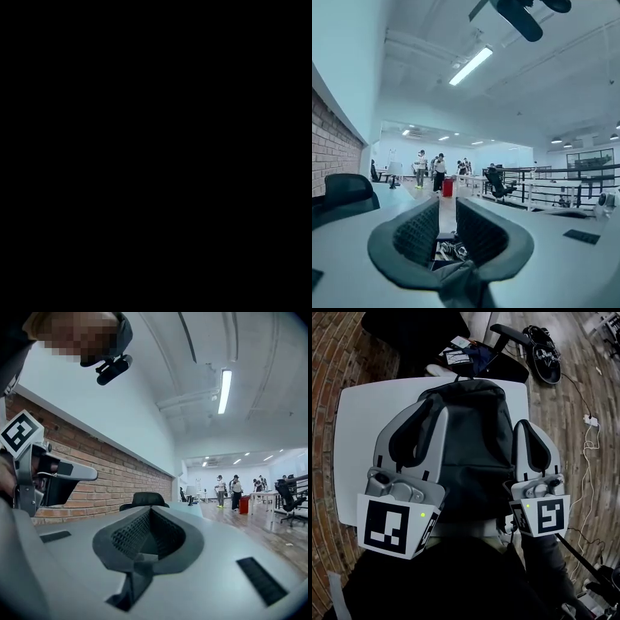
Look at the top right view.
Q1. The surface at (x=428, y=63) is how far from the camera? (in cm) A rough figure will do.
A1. 196 cm.

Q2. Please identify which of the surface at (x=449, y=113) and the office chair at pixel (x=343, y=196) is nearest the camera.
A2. The office chair at pixel (x=343, y=196).

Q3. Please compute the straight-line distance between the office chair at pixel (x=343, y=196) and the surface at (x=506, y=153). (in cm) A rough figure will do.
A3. 482 cm.

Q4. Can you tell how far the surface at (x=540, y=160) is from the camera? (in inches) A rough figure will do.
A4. 202 in.

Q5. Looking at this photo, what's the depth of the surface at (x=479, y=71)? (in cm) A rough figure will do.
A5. 255 cm.

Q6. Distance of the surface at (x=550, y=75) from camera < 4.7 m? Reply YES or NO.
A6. YES.

